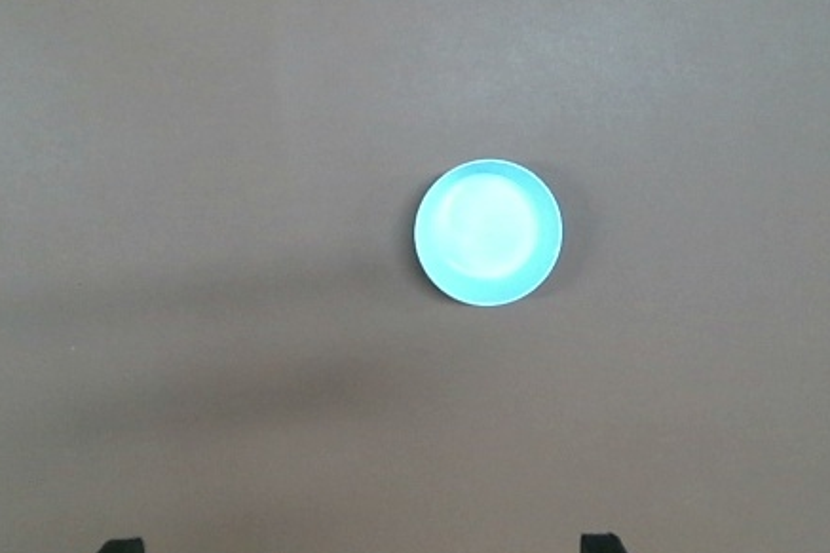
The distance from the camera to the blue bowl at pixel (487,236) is 63.2 cm.
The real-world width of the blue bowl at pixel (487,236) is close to 12.4 cm.
